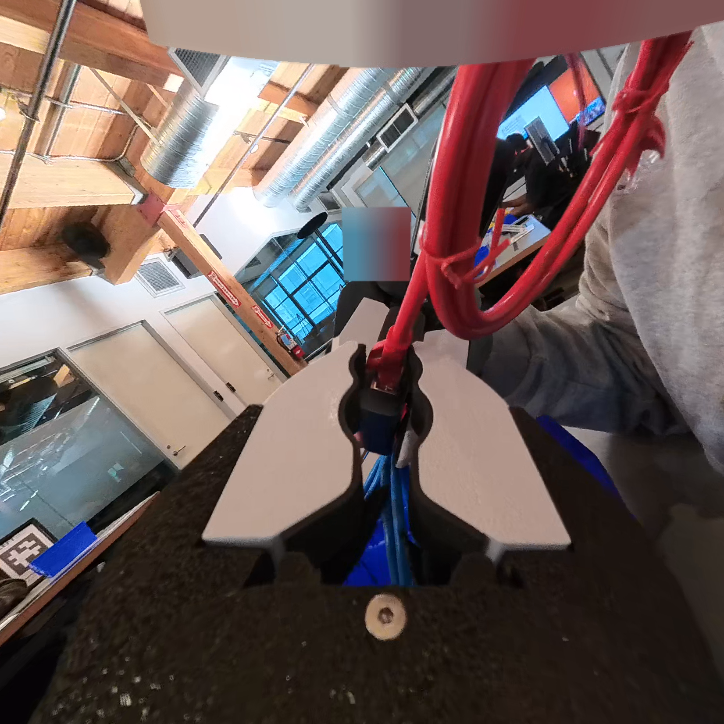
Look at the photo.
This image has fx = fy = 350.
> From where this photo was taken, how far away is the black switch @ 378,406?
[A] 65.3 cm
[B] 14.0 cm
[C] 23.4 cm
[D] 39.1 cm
B
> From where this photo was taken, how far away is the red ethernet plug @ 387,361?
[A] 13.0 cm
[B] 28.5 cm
A
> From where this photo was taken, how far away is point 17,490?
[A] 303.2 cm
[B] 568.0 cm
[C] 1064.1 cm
A
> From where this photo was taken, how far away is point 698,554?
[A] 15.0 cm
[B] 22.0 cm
B
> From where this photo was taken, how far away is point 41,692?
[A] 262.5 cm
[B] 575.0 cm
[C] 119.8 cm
C
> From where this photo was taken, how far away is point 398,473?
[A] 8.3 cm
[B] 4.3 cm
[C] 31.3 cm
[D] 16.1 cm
D
